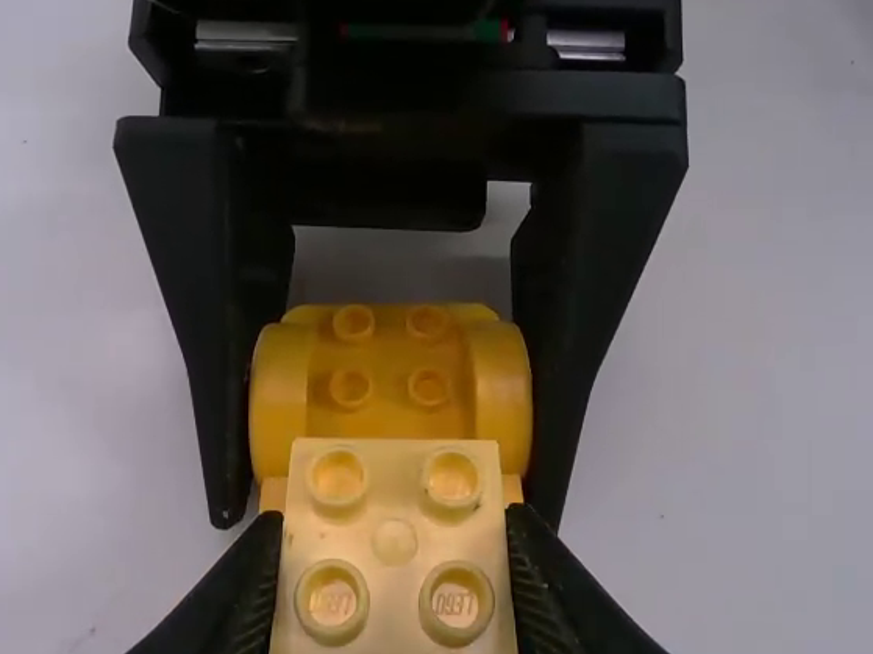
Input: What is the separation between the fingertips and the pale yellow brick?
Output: 0.7 centimeters
